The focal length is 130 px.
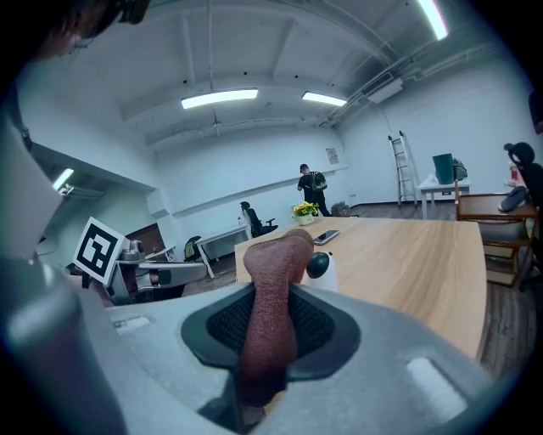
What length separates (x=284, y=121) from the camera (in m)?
3.076

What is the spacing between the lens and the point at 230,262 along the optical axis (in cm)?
267.1

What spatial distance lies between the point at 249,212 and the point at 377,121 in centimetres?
429.4

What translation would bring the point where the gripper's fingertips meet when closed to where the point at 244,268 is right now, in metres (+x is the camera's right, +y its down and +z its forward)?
(-0.122, 0.177, 0.448)

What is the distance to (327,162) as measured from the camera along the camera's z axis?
3.739 meters

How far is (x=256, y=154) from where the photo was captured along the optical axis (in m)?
3.079

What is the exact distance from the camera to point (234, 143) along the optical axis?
2896 millimetres

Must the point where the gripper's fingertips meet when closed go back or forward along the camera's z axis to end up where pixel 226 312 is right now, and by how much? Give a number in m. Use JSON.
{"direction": "back", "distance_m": 0.035}

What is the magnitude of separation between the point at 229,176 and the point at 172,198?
146.2 cm

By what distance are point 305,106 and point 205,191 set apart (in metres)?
3.460

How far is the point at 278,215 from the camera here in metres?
3.407

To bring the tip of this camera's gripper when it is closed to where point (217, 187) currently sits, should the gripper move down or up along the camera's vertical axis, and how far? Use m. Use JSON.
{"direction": "up", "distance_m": 0.792}

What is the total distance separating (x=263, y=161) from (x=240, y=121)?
44.68 inches

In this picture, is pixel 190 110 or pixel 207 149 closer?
pixel 190 110

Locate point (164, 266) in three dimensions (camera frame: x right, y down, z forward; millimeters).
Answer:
(-143, 63, 133)

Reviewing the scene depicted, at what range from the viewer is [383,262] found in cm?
28.8

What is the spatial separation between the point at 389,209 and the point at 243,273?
382.2 centimetres

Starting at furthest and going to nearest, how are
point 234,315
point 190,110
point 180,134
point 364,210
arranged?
1. point 364,210
2. point 180,134
3. point 190,110
4. point 234,315

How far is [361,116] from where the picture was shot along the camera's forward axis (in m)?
2.853

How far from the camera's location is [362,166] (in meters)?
3.492

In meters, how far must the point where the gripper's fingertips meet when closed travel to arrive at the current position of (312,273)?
0.183

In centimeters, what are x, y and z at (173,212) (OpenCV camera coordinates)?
(-232.9, -13.3, 256.1)

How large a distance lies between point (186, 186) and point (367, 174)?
5.159 meters

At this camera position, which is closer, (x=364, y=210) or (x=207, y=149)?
(x=207, y=149)

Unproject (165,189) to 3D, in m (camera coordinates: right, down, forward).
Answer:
(-2.524, -0.674, 2.467)

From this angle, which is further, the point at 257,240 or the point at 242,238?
the point at 242,238

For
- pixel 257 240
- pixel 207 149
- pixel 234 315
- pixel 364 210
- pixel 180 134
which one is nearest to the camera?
pixel 234 315
